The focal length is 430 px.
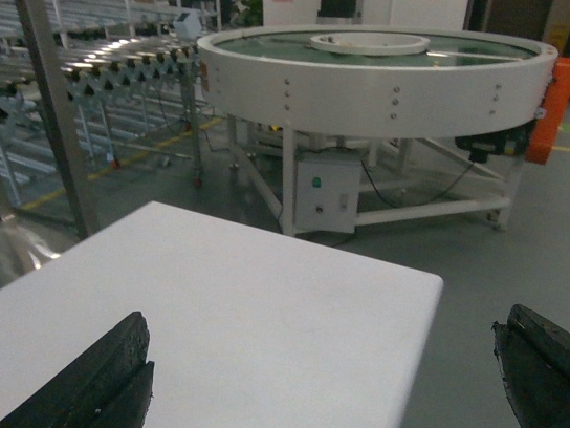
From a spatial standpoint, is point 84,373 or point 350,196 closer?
point 84,373

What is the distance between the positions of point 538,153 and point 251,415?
181.2cm

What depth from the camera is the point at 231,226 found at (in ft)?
2.21

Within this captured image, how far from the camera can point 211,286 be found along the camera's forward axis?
53.6 cm

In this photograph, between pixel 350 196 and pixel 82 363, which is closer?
pixel 82 363

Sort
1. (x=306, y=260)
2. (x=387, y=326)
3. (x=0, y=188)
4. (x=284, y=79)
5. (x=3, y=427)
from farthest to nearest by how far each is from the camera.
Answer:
(x=284, y=79)
(x=0, y=188)
(x=306, y=260)
(x=387, y=326)
(x=3, y=427)

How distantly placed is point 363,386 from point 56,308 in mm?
366

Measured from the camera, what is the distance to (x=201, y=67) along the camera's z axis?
6.098 feet

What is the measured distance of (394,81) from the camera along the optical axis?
1426mm

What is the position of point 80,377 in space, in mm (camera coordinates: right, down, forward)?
(-37, 30, 75)

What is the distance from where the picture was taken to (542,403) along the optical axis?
0.09 meters

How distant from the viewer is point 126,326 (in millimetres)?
90

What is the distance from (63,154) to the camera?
0.96 meters

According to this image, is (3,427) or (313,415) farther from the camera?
(313,415)

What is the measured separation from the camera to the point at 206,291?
52.8 centimetres

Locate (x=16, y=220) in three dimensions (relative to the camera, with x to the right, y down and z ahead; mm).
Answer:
(-787, 21, 1240)

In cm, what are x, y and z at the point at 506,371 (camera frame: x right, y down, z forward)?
(5.2, 3.7, 9.6)

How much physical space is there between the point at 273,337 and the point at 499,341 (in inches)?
14.85

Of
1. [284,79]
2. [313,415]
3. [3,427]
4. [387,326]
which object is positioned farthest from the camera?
[284,79]

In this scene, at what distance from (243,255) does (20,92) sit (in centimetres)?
130.3

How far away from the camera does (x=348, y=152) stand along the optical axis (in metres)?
1.72

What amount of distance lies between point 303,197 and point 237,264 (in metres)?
1.16

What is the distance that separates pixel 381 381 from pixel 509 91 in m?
1.48
